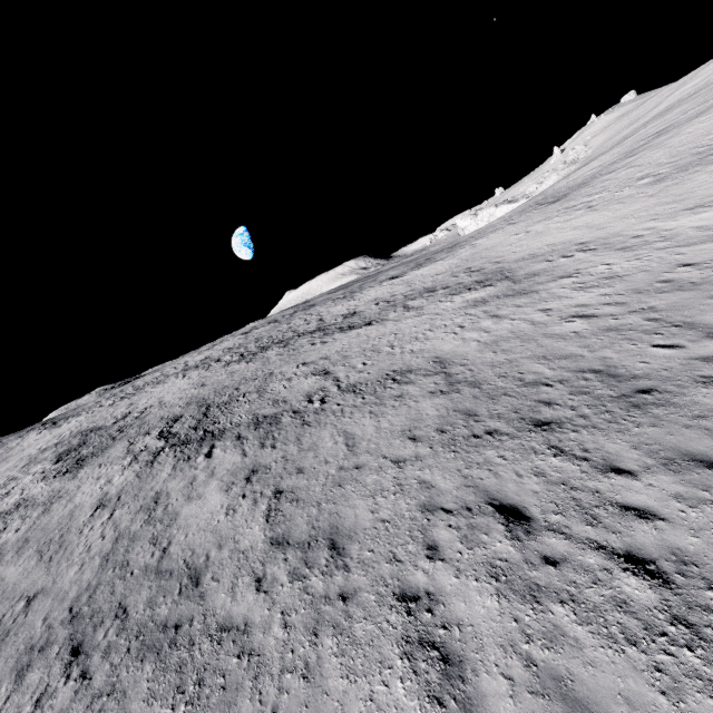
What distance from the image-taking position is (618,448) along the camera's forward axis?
27.3ft

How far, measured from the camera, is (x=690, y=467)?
287 inches

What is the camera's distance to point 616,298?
1471 centimetres

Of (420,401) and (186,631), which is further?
(420,401)

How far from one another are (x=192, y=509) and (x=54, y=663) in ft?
15.4

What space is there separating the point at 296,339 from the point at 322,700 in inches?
1163

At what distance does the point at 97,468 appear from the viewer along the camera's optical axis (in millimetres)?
20688

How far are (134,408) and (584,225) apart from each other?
42594 mm

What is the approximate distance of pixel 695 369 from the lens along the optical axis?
378 inches

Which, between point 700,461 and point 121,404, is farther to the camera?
point 121,404

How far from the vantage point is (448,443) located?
35.1 ft

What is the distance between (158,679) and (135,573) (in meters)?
4.12

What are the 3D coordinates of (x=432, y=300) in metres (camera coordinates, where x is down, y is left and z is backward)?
(-4.06, -5.51, -25.72)

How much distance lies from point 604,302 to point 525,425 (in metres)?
8.28

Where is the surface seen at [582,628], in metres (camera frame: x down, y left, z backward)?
(4.25, -3.52, -5.57)

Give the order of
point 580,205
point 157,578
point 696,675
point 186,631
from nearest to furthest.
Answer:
1. point 696,675
2. point 186,631
3. point 157,578
4. point 580,205

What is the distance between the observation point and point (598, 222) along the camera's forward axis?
24328mm

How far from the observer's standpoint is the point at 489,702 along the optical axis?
5168 mm

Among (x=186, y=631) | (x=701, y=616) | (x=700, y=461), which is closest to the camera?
(x=701, y=616)

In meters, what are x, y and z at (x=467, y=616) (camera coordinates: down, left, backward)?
(4.59, -1.95, -6.29)

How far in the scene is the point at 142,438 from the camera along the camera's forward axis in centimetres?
2302

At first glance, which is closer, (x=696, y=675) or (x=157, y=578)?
(x=696, y=675)

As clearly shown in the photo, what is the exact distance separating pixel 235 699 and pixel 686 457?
10.0 meters
